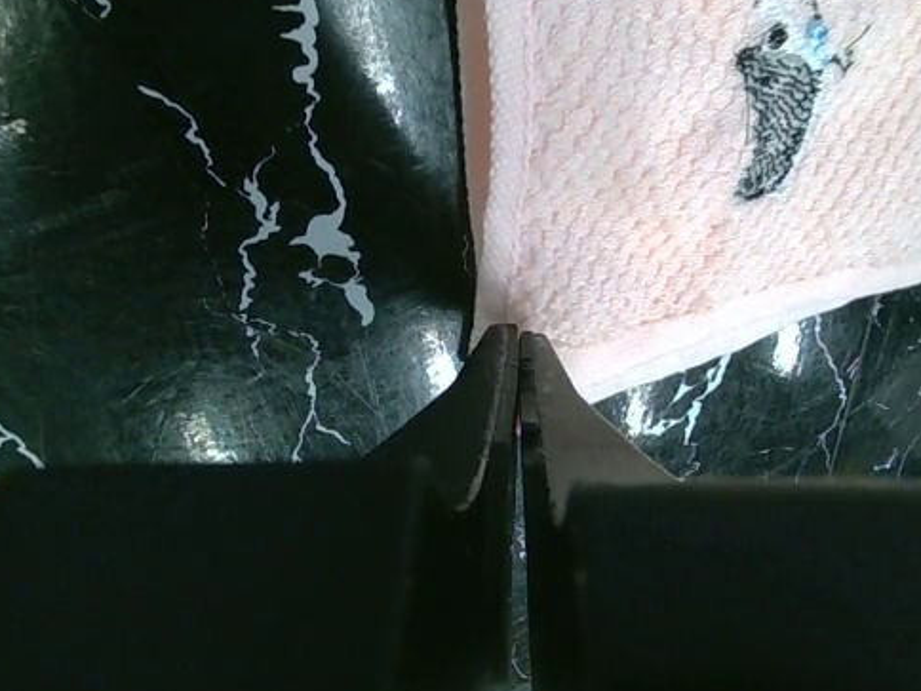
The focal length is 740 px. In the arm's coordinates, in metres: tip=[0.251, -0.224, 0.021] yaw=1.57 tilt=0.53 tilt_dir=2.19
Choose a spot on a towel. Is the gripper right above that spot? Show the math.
Towel: pixel (800, 46)
Going straight down, the gripper lands at: (498, 319)
Offset right in the image: about 0.059 m
Offset up in the image: about 0.055 m
Image right, in the arm's axes = (cos(yaw), sin(yaw)) = (cos(1.57), sin(1.57)) = (0.001, 1.000)
Image up, in the arm's axes = (-sin(yaw), cos(yaw)) = (-1.000, 0.001)
Move = offset right * image right + offset up * image up = 0.059 * (0.001, 1.000) + 0.055 * (-1.000, 0.001) = (-0.055, 0.059) m
Target = tip + move = (0.251, -0.224) + (-0.055, 0.059) = (0.196, -0.165) m
Length of the move = sqrt((-0.055)^2 + 0.059^2) = 0.081 m
Lined up (within 0.02 m)? 0.081 >= 0.02, so no
